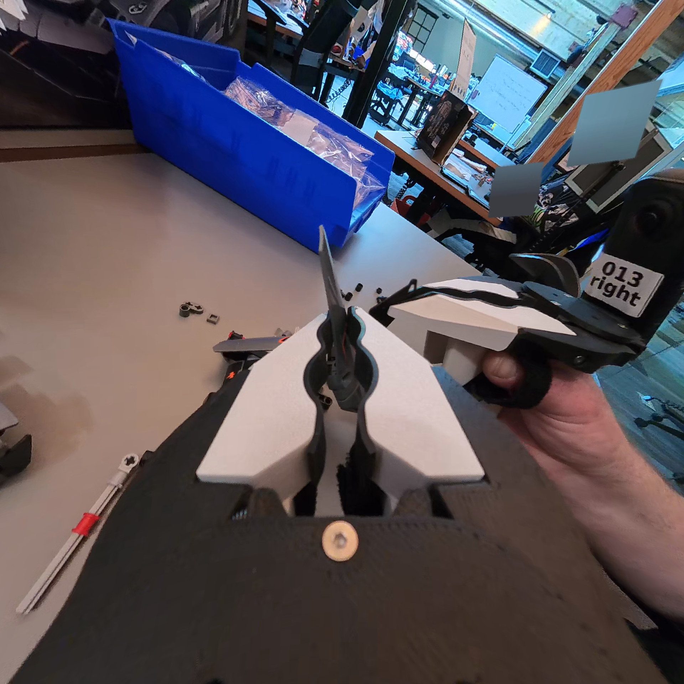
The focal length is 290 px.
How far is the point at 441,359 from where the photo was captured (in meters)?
0.200

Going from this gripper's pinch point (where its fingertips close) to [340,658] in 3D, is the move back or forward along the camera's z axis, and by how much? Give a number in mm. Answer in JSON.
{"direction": "back", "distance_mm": 114}

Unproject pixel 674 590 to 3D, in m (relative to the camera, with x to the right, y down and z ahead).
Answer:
(0.266, 0.199, 0.230)

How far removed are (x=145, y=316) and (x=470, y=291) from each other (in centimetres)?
22.6

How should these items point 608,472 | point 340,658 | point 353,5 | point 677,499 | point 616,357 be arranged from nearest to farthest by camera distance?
point 340,658, point 616,357, point 608,472, point 677,499, point 353,5

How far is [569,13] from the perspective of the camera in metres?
4.434

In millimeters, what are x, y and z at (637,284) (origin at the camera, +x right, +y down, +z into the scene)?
(180, -35, 174)

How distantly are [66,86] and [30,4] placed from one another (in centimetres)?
5.7

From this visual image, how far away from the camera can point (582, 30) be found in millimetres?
4484

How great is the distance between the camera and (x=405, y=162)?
4.907 feet

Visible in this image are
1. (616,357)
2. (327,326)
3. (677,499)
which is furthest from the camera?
(677,499)

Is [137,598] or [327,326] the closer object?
[137,598]

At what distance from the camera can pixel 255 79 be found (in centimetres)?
43.3

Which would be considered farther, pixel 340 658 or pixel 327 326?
pixel 327 326

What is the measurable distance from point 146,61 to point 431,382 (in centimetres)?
41.0

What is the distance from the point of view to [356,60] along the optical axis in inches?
113.52

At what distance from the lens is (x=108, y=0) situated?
0.279m

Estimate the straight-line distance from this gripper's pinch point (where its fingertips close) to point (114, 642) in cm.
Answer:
13.0

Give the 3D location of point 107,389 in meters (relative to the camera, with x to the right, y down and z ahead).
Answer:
(-0.142, 0.029, 0.174)

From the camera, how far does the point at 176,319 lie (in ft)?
0.733

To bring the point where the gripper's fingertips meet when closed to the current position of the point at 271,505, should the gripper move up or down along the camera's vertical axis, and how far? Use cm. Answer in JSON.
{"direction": "down", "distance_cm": 4.8}

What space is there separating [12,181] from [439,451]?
1.234 feet

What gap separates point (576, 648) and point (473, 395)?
0.154 meters

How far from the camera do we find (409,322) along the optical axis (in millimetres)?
150

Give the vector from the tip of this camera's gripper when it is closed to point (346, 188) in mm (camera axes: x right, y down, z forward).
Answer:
(5, -142, 142)

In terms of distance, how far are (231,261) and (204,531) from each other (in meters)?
0.281
